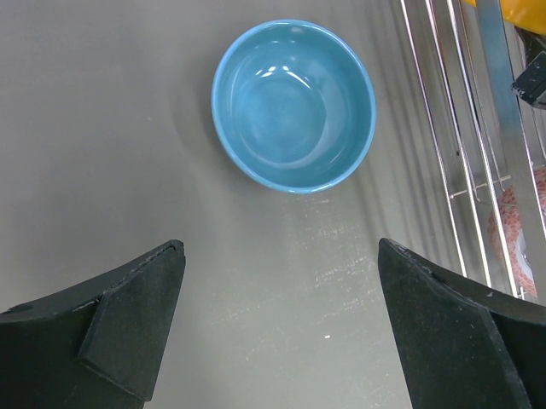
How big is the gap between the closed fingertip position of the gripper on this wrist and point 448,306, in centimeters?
7.8

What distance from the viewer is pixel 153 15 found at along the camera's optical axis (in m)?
0.234

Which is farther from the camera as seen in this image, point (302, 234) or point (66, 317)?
point (302, 234)

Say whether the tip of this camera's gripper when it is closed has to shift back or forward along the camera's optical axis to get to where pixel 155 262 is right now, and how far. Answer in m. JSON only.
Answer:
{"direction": "back", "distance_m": 0.032}

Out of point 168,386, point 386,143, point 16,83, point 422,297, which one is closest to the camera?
point 422,297

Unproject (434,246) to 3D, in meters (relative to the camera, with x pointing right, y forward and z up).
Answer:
(0.144, 0.304, -0.038)

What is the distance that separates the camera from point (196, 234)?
244 millimetres

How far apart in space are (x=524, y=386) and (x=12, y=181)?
0.268 metres

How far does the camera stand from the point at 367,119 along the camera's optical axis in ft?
0.782

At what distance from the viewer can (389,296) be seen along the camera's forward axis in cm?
13.2

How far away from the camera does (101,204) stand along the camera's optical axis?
8.90 inches

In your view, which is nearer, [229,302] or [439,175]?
[229,302]

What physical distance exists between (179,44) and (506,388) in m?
0.259

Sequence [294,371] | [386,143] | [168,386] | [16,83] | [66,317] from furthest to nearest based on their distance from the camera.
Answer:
[386,143]
[294,371]
[168,386]
[16,83]
[66,317]

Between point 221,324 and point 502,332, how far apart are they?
0.703 feet

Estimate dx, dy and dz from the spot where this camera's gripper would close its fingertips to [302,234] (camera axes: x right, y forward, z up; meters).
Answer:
(0.019, 0.118, -0.005)

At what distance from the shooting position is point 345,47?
9.07 inches

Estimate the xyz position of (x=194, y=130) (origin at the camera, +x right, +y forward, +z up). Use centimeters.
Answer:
(-6.1, 24.3, 5.4)

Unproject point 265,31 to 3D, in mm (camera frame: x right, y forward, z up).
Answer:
(-8, 218, 115)

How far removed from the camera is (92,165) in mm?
224

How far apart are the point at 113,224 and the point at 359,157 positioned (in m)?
0.177

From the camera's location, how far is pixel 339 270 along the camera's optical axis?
0.907ft

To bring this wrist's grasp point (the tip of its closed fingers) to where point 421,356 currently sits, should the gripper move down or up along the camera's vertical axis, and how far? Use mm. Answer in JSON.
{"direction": "down", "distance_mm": 28}

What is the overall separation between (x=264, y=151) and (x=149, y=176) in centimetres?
8.5

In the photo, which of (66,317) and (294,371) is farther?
(294,371)

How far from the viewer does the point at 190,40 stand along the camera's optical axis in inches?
9.51

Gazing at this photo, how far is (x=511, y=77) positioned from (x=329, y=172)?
0.400ft
